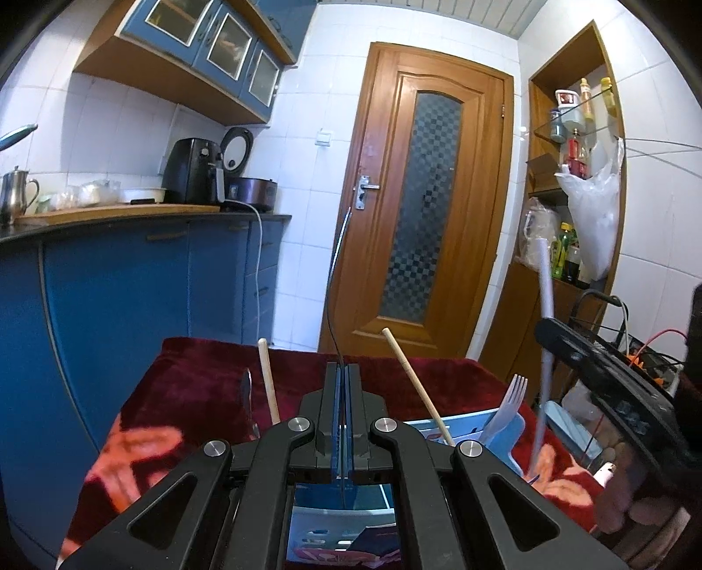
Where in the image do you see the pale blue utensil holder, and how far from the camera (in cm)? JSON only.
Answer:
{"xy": [504, 432], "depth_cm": 18.2}

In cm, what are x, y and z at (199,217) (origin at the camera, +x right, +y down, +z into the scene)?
(-42.9, -24.4, 69.1)

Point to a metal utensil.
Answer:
(245, 394)

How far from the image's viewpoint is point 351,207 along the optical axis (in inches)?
52.23

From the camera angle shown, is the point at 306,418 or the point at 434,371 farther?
the point at 434,371

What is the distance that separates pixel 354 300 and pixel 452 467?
1392 millimetres

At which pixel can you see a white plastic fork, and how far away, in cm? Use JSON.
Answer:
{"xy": [511, 403], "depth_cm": 17.4}

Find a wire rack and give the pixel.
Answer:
(614, 333)

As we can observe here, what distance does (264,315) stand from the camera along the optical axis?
4.648 ft

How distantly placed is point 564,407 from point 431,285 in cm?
101.3

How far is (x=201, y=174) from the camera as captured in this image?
85.7 centimetres

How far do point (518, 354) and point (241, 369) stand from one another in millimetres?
1050

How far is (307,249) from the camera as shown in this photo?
144.4cm

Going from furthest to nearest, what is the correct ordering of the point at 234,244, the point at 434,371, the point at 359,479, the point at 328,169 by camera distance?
the point at 328,169 > the point at 234,244 > the point at 434,371 > the point at 359,479

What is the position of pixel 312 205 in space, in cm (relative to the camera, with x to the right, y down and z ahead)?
(-17.3, -50.2, 137.4)

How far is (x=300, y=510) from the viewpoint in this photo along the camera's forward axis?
0.096 m

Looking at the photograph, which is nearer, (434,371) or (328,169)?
(434,371)

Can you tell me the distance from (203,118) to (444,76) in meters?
1.328

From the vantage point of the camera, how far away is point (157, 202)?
73.6 cm

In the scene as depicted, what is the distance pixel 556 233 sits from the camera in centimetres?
90.1

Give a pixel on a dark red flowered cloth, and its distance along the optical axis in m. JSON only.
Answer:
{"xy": [197, 394], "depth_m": 0.283}

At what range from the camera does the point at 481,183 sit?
3.930ft

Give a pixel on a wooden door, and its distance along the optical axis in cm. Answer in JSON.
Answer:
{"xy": [421, 210], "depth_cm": 128.9}
